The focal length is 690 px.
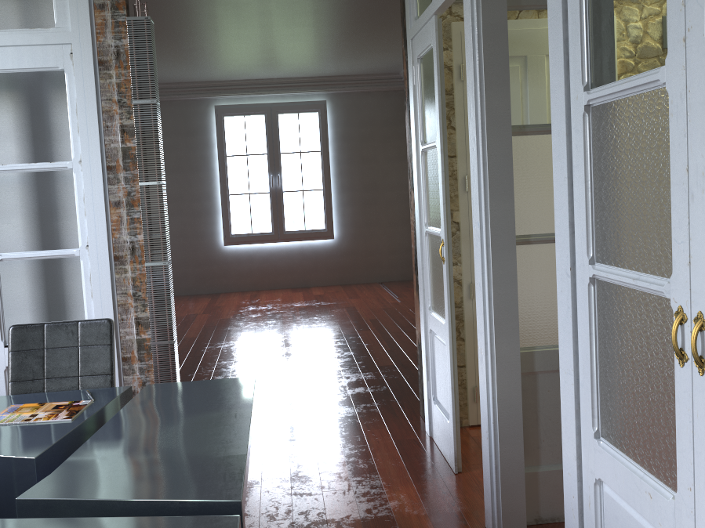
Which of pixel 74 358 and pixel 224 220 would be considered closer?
pixel 74 358

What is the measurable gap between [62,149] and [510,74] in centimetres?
239

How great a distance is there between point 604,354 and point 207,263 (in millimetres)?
8645

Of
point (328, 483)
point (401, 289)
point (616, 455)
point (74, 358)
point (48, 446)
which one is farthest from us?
point (401, 289)

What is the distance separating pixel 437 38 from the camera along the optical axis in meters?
3.18

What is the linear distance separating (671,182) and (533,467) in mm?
1794

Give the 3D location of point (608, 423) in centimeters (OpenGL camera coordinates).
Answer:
(64, -40, -177)

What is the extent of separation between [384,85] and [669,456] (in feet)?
29.2

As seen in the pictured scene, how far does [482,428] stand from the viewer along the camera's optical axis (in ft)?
9.25

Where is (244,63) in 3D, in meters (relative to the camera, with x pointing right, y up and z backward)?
(-1.33, 2.46, -8.41)

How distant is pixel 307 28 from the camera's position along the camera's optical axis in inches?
266

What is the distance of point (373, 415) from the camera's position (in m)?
4.32

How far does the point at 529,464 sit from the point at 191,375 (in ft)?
10.8

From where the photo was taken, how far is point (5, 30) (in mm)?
3263

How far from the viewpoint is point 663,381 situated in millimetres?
1494

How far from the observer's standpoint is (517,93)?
271 centimetres

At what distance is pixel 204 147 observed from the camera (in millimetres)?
9786

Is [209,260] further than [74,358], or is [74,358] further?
[209,260]

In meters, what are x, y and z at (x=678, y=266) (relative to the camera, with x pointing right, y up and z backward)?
(0.64, 0.00, -1.38)

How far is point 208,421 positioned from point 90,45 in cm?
201

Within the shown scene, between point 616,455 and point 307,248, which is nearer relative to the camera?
point 616,455

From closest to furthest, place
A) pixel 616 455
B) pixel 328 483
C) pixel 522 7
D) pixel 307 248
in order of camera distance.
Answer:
pixel 616 455 < pixel 522 7 < pixel 328 483 < pixel 307 248

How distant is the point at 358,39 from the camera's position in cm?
742
